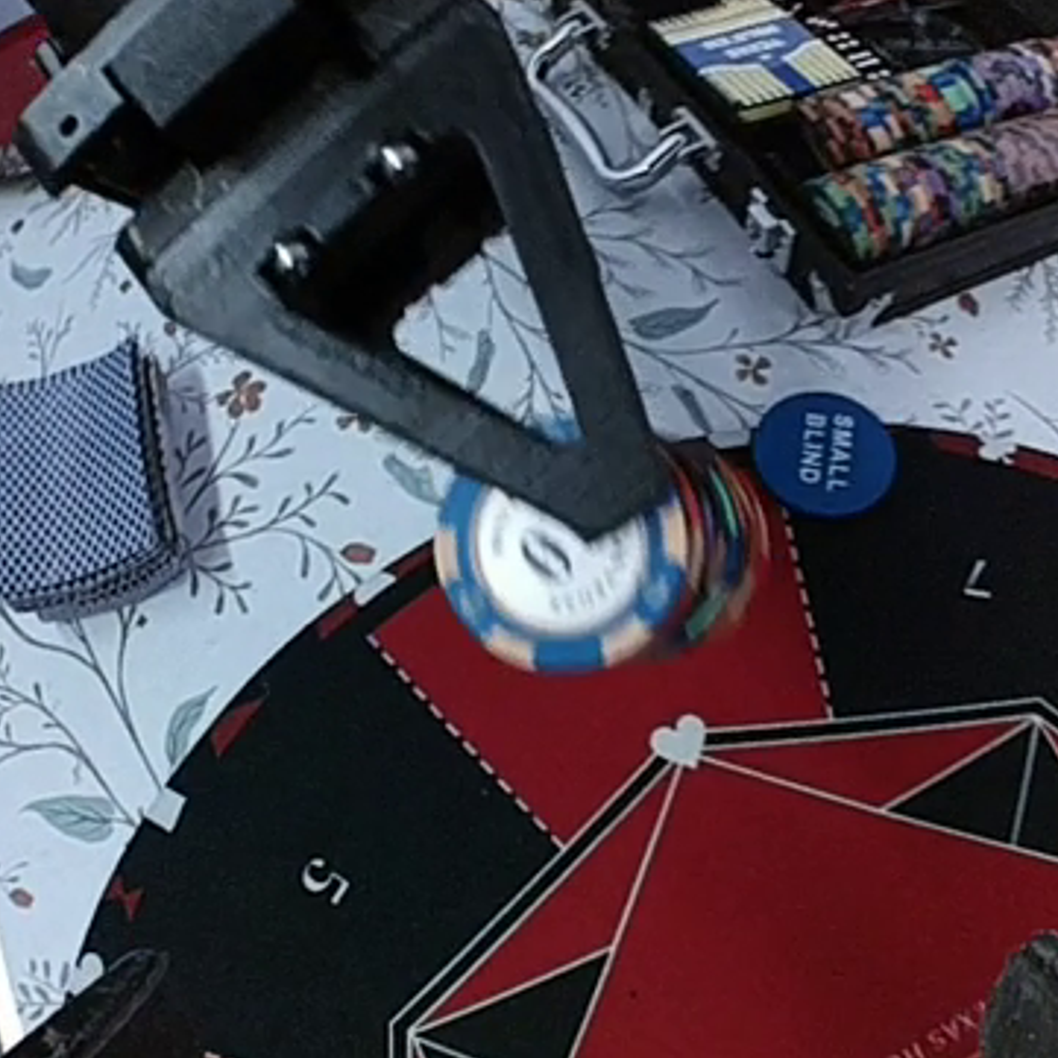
Width-wise, the blue button comes in at 4.8 cm.
The blue button appears at a camera distance of 32.7 cm.
